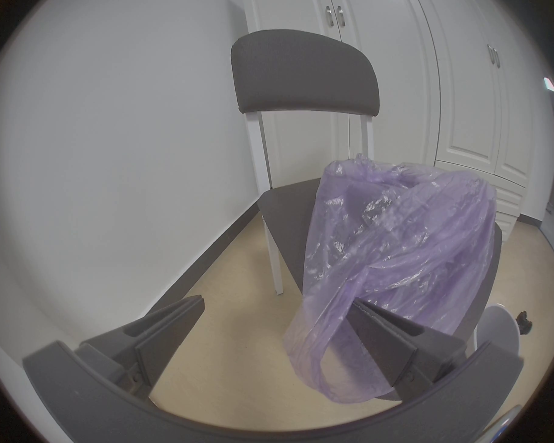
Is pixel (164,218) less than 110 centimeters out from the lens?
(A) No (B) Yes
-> (B) Yes
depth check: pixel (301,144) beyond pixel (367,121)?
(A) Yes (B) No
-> (A) Yes
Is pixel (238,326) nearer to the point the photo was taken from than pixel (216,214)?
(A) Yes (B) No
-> (A) Yes
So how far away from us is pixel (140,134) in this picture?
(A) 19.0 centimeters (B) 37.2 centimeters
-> (B) 37.2 centimeters
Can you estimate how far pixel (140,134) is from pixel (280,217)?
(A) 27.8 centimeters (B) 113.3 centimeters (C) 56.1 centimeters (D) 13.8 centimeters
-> (C) 56.1 centimeters
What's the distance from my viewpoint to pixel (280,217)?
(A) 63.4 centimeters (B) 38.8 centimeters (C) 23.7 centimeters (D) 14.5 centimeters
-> (C) 23.7 centimeters
